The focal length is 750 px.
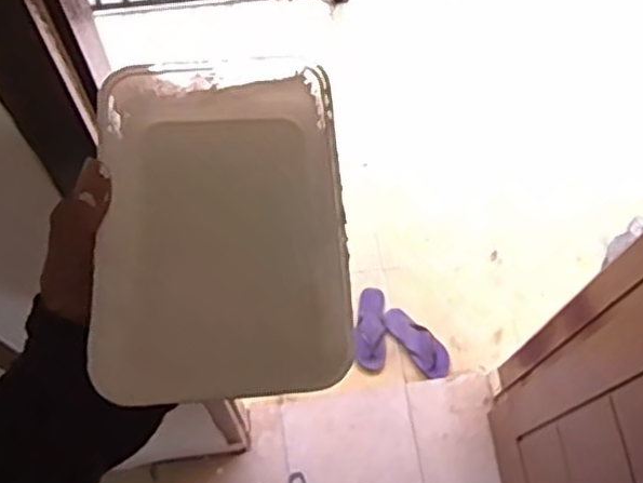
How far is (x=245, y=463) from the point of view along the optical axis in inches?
88.41

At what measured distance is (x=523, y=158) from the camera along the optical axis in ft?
8.95

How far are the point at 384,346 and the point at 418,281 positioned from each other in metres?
0.29

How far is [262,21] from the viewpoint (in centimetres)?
281.9

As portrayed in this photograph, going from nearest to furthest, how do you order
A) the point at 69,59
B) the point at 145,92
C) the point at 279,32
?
the point at 145,92 < the point at 69,59 < the point at 279,32

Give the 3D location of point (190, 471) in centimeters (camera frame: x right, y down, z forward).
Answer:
(-38.6, 68.0, 220.0)

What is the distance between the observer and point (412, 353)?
7.792 feet

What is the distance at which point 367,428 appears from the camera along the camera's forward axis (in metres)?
2.29

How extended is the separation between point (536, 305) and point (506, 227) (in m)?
0.31

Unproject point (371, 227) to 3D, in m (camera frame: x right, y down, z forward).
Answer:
(0.174, -0.049, 2.611)

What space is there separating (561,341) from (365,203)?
1001mm

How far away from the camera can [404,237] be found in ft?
8.49

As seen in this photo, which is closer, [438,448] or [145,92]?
[145,92]

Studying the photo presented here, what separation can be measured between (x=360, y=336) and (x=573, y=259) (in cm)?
78.2

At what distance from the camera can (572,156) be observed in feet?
8.86

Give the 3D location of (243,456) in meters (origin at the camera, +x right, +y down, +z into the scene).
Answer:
(-0.235, 0.649, 2.248)

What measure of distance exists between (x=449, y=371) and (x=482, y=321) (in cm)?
21.3

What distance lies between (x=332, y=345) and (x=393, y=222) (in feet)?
7.47

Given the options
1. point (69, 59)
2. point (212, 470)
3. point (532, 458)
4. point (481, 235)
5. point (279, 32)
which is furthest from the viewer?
point (279, 32)

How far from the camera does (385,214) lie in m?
2.59

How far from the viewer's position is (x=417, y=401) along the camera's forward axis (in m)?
2.31

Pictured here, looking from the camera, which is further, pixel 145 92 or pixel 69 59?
pixel 69 59

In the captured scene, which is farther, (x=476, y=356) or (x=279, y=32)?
(x=279, y=32)
